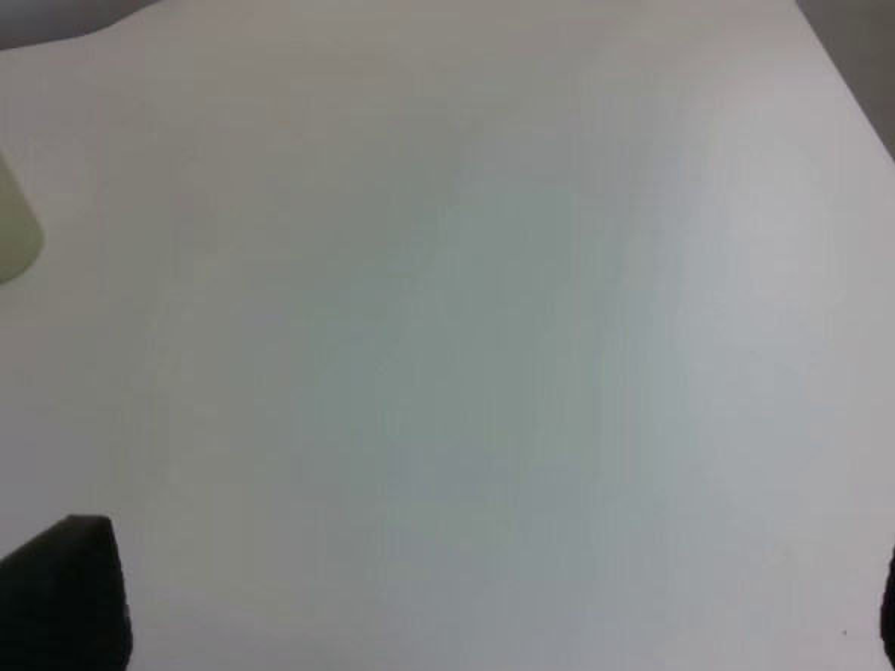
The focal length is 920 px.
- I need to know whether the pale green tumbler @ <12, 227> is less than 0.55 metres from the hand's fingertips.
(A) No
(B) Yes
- (B)
